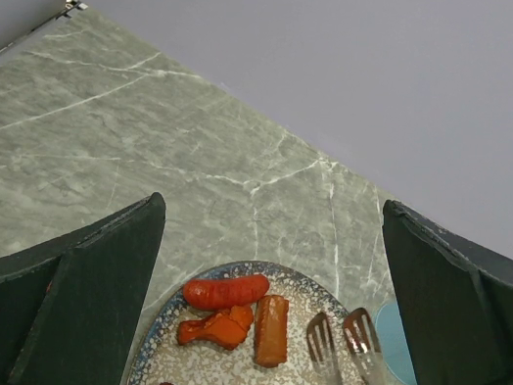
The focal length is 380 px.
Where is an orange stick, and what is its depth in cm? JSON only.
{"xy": [271, 327], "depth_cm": 38.5}
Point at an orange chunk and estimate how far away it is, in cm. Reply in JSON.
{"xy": [215, 327], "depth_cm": 34.2}
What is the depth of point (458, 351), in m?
0.08
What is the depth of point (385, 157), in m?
0.65
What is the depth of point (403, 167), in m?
0.65
